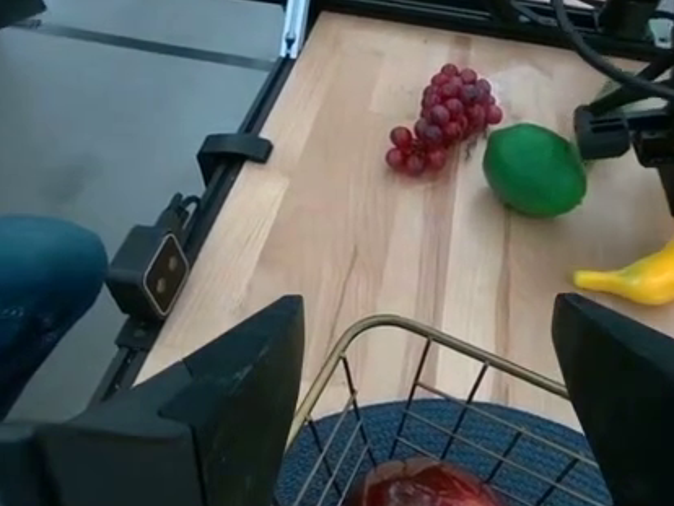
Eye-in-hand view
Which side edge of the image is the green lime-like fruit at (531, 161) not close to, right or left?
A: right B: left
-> B
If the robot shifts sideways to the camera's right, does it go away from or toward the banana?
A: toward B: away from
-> A
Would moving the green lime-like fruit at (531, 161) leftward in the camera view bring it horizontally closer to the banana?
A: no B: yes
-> A
